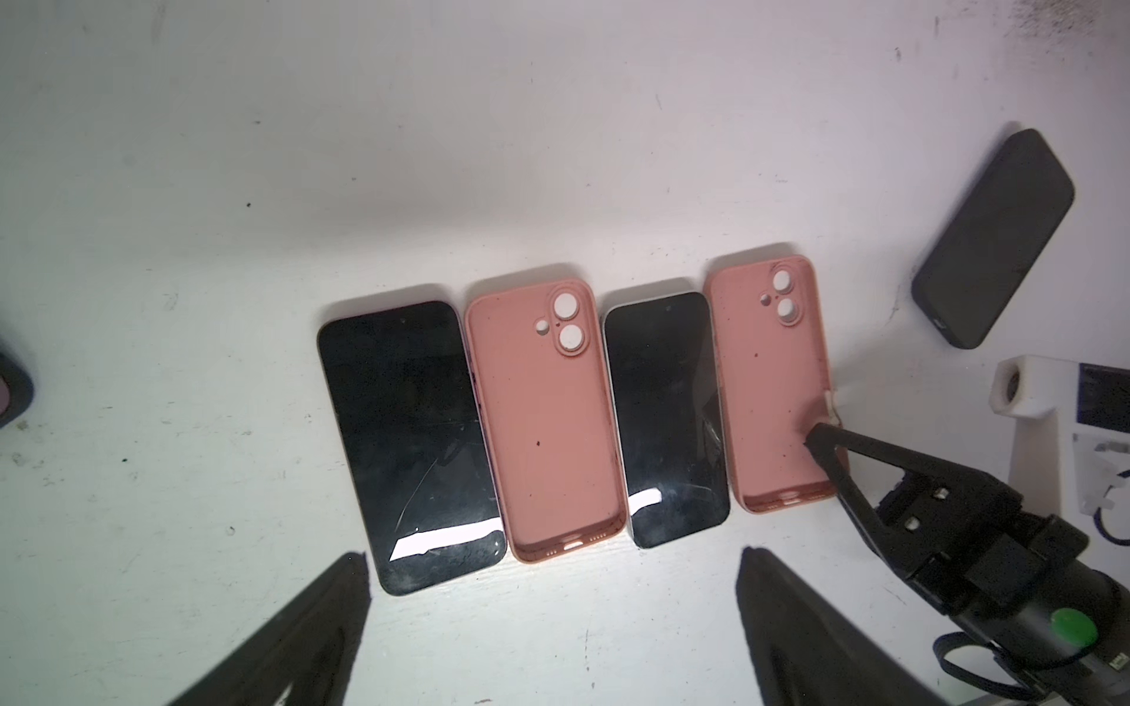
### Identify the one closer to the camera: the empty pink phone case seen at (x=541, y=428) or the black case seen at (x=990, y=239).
empty pink phone case

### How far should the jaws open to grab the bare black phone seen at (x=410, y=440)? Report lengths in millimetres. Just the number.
71

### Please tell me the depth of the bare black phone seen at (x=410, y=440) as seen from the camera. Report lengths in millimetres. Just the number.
218

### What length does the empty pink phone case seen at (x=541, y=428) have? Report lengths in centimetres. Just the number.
15.4

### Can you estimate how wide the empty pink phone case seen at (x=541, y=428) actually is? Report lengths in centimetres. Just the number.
7.8

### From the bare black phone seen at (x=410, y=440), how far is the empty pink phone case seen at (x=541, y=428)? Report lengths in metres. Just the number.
0.073

